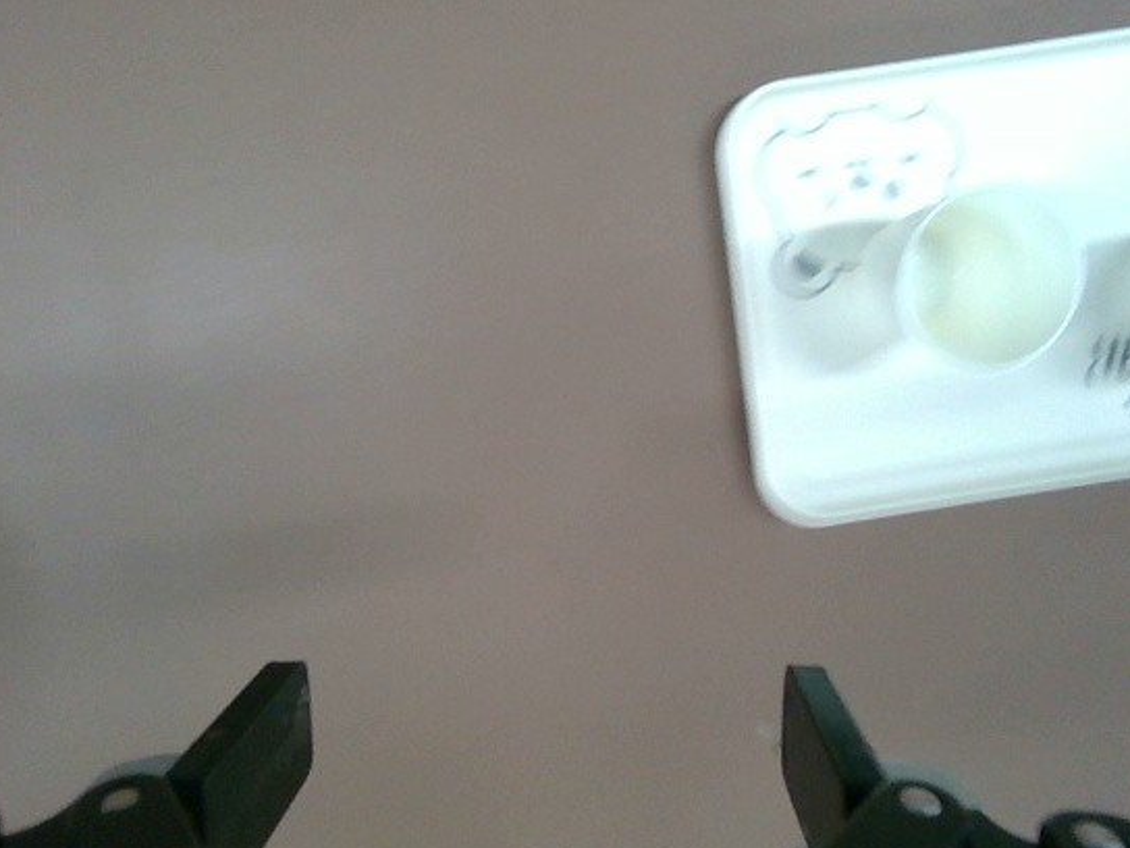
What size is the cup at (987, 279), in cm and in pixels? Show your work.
True span ≈ 14.0 cm
Opposite edges: (816, 323), (1082, 256)
Span in the image = √((1082 − 816)² + (323 − 256)²) = 274 px
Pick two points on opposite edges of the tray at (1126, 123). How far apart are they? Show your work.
True span ≈ 22.5 cm
Opposite edges: (975, 53), (1041, 489)
Span in the image = √((1041 − 975)² + (489 − 53)²) = 441 px
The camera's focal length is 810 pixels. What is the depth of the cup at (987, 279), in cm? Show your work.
Distance = focal length × true span ÷ span in the image = 810 × 14.0 ÷ 274 = 41.4 cm
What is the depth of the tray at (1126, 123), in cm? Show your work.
Distance = focal length × true span ÷ span in the image = 810 × 22.5 ÷ 441 = 41.3 cm
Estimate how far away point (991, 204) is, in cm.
40.2
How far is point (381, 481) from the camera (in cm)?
42.1
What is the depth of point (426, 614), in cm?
43.4
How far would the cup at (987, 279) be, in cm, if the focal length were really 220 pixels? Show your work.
Distance = focal length × true span ÷ span in the image = 220 × 14.0 ÷ 274 = 11.2 cm
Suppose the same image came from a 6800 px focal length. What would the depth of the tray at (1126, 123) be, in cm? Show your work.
Distance = focal length × true span ÷ span in the image = 6800 × 22.5 ÷ 441 = 346.9 cm
